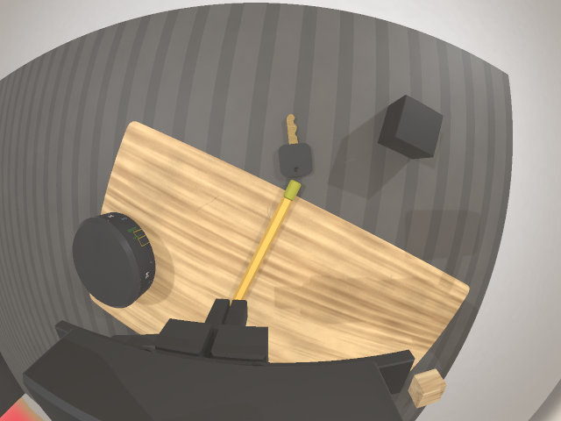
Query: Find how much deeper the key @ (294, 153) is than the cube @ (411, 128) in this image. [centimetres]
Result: 3.5
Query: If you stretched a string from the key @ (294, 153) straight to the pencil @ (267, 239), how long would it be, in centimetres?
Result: 6.7
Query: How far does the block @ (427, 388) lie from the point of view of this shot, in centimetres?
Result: 18.4
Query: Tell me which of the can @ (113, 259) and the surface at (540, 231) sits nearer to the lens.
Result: can @ (113, 259)
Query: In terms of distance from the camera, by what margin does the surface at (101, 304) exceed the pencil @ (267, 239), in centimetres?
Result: 2.8
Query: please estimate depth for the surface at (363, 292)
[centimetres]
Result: 19.3
